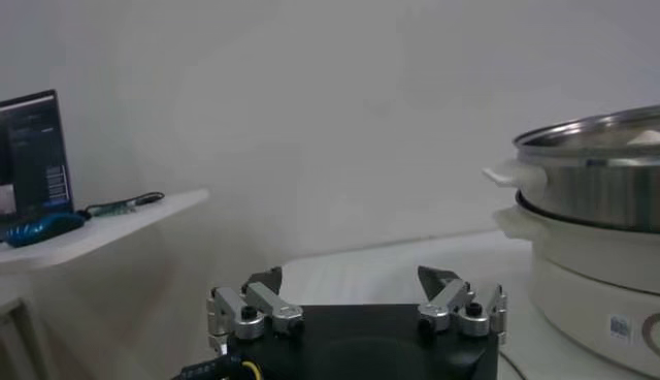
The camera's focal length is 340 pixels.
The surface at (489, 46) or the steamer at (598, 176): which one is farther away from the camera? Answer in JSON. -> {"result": "surface at (489, 46)"}
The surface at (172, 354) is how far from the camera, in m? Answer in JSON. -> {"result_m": 0.933}
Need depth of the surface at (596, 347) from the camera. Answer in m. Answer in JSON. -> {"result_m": 0.334}
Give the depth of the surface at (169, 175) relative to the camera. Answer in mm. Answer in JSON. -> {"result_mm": 808}
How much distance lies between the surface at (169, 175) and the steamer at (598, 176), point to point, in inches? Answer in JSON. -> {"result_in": 31.9}
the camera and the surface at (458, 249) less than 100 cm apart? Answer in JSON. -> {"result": true}
